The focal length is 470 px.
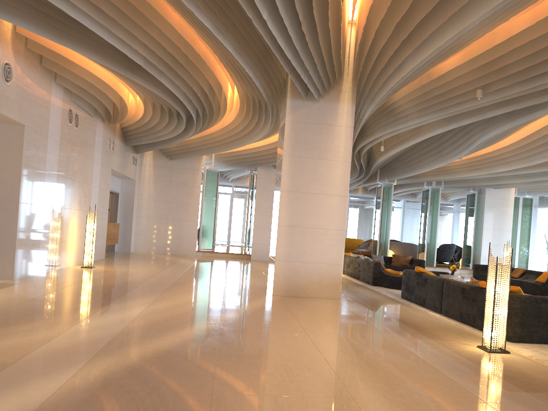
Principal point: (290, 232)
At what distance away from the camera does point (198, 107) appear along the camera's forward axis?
10.00m

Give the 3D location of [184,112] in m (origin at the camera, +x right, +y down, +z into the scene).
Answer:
(-2.35, -2.68, 10.55)

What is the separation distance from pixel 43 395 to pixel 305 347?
8.09 ft

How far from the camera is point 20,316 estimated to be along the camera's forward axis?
522 cm

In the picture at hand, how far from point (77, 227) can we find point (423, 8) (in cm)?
892

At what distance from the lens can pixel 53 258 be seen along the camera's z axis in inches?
381

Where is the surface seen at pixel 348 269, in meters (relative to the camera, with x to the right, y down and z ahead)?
(1.66, 1.05, 13.67)

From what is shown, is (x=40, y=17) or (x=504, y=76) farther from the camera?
(x=504, y=76)

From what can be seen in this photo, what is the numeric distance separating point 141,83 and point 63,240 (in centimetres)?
411

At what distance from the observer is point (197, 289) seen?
333 inches

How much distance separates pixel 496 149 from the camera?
43.9ft

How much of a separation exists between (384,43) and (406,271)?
4.46m

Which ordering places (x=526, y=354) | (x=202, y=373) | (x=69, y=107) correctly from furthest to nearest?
(x=69, y=107) > (x=526, y=354) > (x=202, y=373)

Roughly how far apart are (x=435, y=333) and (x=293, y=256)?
3.15m

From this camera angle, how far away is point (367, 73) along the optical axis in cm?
756

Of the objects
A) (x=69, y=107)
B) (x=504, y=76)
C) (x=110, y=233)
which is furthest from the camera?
(x=110, y=233)

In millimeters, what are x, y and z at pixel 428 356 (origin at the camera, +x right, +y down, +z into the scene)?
(1397, 1244, 4789)

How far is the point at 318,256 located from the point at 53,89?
594 centimetres

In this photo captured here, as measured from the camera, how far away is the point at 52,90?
9001 mm

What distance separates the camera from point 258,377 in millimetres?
3689

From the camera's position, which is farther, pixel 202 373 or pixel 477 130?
pixel 477 130

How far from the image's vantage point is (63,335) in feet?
14.8

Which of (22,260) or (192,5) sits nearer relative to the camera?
(192,5)
